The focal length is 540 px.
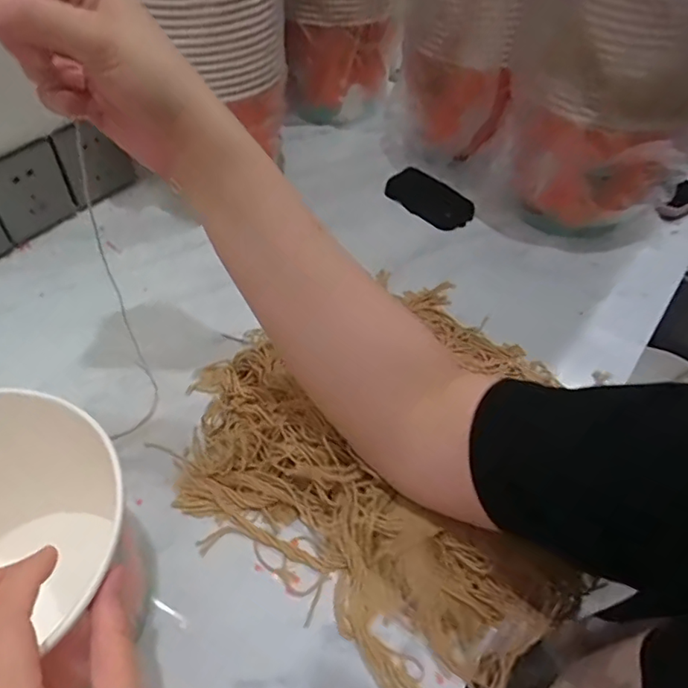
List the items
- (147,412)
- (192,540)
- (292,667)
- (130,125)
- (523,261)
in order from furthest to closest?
1. (523,261)
2. (147,412)
3. (192,540)
4. (292,667)
5. (130,125)

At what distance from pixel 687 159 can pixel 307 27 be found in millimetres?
441

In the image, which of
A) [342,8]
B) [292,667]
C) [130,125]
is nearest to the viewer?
[130,125]

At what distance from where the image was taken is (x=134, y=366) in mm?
471

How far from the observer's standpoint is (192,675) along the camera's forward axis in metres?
0.319

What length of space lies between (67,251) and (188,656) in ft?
1.456

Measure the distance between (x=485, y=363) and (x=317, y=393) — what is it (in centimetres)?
16.6

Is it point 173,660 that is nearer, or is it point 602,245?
point 173,660

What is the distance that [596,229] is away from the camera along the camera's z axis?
60.9cm

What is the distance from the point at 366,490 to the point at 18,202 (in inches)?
18.73

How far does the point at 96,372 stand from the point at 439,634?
1.134 feet

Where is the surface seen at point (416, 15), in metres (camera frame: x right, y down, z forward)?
(0.074, -0.348, 0.602)

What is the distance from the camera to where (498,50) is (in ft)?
1.877

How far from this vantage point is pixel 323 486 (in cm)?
37.6

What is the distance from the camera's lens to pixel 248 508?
0.385 meters

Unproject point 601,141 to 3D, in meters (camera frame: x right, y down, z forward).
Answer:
(0.226, -0.178, 0.512)

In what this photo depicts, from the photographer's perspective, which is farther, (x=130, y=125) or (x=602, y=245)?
(x=602, y=245)

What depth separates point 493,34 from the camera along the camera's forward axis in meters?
0.566

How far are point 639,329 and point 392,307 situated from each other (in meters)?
0.337

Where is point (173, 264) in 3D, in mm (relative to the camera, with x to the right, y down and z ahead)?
(-177, -81, 544)

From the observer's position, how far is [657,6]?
1.737 ft

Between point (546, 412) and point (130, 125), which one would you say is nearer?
point (130, 125)

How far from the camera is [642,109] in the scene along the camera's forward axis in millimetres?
512
